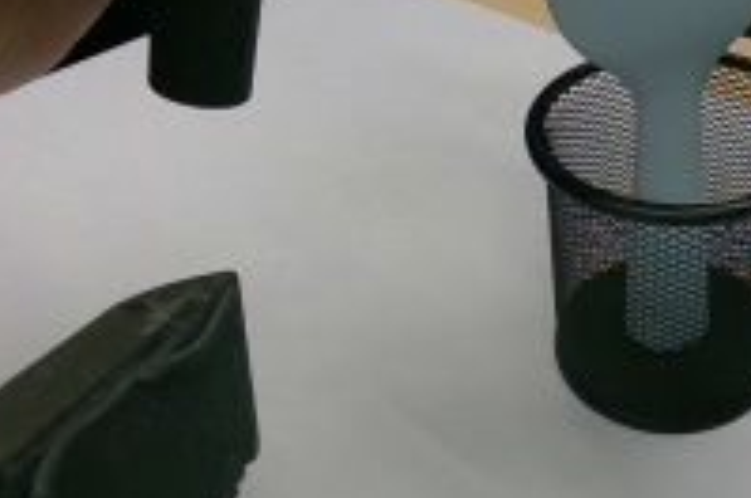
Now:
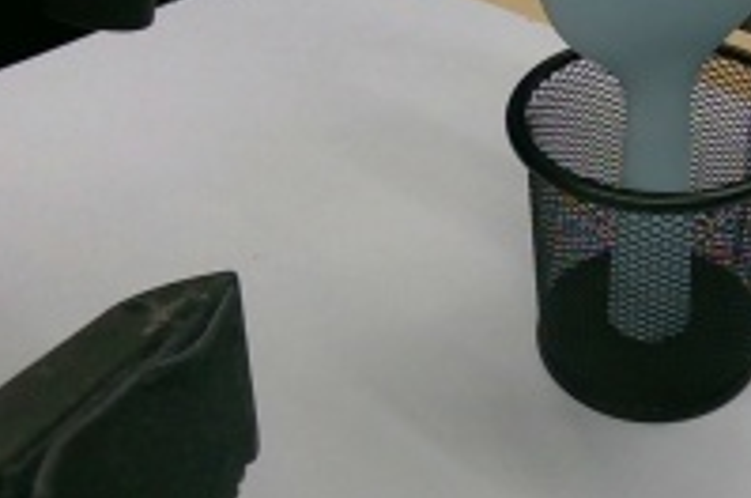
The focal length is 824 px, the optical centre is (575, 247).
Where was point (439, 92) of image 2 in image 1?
[459, 103]
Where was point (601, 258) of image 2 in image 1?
[619, 269]
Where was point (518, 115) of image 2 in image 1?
[537, 126]
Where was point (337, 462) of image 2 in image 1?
[356, 469]
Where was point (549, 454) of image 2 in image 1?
[565, 464]
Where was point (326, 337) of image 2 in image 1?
[346, 346]
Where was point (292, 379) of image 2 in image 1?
[312, 386]
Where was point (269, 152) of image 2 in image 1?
[291, 162]
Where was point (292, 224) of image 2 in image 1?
[313, 233]
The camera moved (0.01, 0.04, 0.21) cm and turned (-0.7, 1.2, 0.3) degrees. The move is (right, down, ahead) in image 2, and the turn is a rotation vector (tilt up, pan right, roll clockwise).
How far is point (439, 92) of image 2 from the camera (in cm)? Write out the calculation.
Match in image 1: (459, 103)
Lens distortion: small
Corrected for the turn = (459, 103) rotated by (0.7, -1.2, -0.3) degrees = (440, 93)
Disparity in x = 440 − 439 = 1 px, too small to triangulate
Estimated depth ≈ 43.4 cm
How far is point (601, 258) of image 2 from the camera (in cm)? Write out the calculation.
Match in image 1: (619, 269)
Lens distortion: small
Corrected for the turn = (619, 269) rotated by (0.7, -1.2, -0.3) degrees = (602, 259)
Disparity in x = 602 − 601 = 1 px, too small to triangulate
Estimated depth ≈ 22.9 cm
